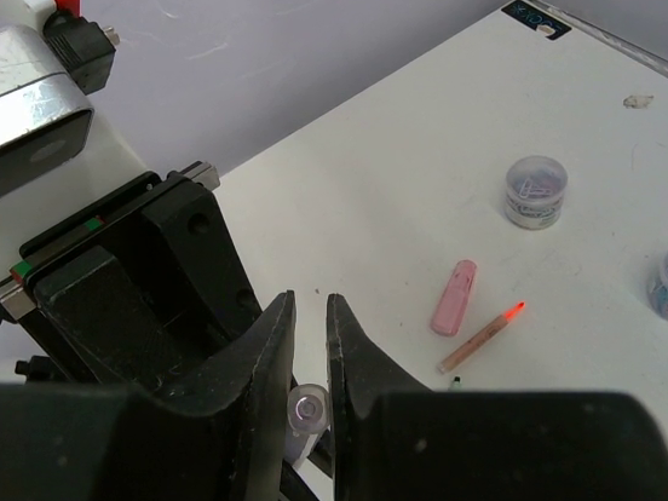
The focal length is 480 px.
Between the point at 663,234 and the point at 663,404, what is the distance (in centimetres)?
17.1

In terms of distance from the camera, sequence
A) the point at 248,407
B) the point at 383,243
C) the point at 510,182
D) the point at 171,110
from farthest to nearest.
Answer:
the point at 171,110
the point at 383,243
the point at 510,182
the point at 248,407

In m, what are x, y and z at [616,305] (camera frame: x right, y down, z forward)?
(0.267, 0.052, 0.444)

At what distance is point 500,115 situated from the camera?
0.599 metres

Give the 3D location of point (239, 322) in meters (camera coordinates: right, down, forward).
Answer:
(-0.034, 0.025, 0.167)

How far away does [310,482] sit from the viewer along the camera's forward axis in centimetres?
43.9

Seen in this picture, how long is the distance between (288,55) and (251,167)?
162 mm

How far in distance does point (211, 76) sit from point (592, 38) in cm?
50.7

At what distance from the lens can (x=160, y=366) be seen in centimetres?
14.9

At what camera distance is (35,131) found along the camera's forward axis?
4.08 inches

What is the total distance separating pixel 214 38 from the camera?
58.6 centimetres

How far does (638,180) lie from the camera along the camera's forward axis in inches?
19.80

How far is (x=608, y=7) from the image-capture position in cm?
62.4

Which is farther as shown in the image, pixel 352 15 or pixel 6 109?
pixel 352 15

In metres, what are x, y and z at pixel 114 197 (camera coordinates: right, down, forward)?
(-0.071, -0.017, 0.152)

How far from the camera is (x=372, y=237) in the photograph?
55.7 cm

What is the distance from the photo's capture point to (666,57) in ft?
1.935

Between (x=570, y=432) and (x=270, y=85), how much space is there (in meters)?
0.688

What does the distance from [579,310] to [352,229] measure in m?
0.257

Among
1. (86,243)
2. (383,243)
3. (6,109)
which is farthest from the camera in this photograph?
(383,243)

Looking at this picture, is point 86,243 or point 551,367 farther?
point 551,367

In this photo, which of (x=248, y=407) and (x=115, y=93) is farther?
(x=115, y=93)

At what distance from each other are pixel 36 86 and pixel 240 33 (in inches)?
21.59
